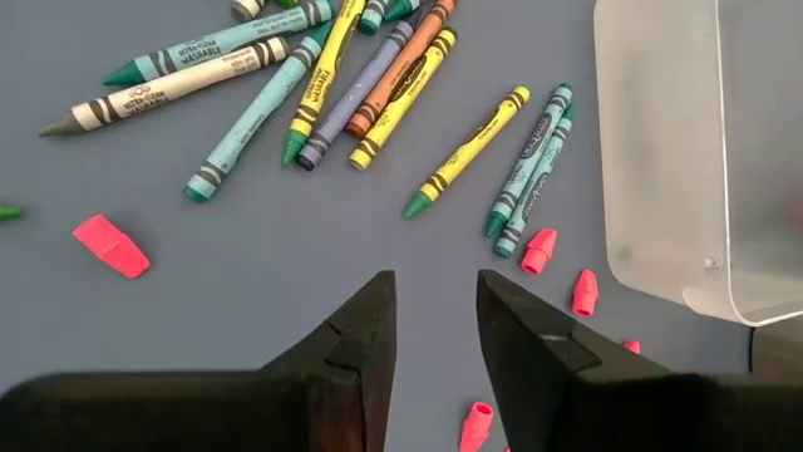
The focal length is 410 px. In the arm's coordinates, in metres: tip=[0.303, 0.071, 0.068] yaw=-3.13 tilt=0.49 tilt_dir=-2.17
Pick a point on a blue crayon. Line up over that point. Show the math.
Blue crayon: at (207, 180)
Where the gripper would land: (374, 271)
Error right in the image ≈ -0.068 m
Error up in the image ≈ 0.036 m
Image right, in the arm's axes = (cos(yaw), sin(yaw)) = (cos(-3.13), sin(-3.13)) = (-1.000, -0.012)
Image up, in the arm's axes = (-sin(yaw), cos(yaw)) = (0.012, -1.000)
Move = error right * image right + error up * image up = -0.068 * (-1.000, -0.012) + 0.036 * (0.012, -1.000) = (0.068, -0.035) m
New position = tip + move = (0.303, 0.071) + (0.068, -0.035) = (0.371, 0.036) m
Distance to move = sqrt(0.068^2 + (-0.035)^2) = 0.076 m
Lined up to begin with (within 0.02 m)? 0.076 >= 0.02, so no
